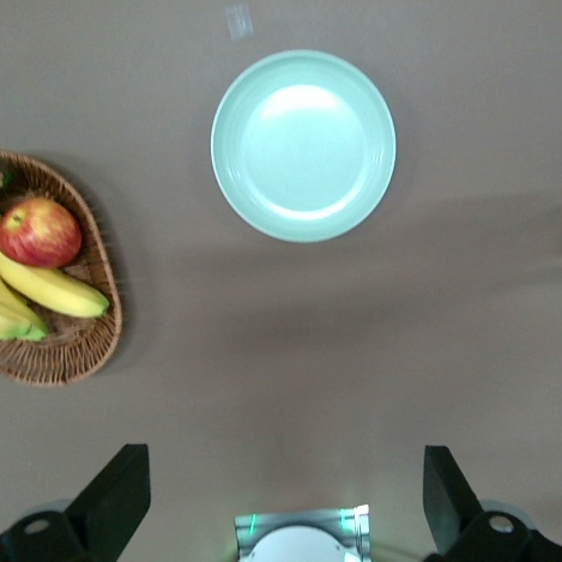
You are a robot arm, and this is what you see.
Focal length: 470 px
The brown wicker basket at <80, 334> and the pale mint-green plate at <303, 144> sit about 0.36 m from each other.
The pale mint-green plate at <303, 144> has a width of 0.20 m.
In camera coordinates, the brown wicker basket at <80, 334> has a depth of 0.57 m.
